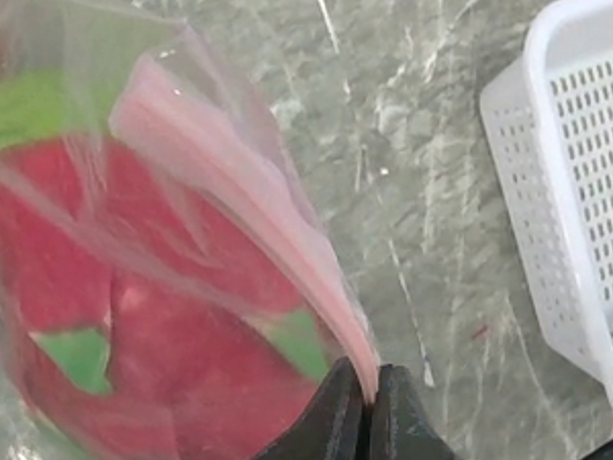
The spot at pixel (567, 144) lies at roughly 56.9 cm from the camera.
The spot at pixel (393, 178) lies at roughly 51.1 cm from the camera.
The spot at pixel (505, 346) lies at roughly 54.8 cm from the camera.
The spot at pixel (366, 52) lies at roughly 50.3 cm from the camera.
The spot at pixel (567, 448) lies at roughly 57.3 cm from the camera.
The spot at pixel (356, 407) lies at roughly 11.9 cm from the camera.
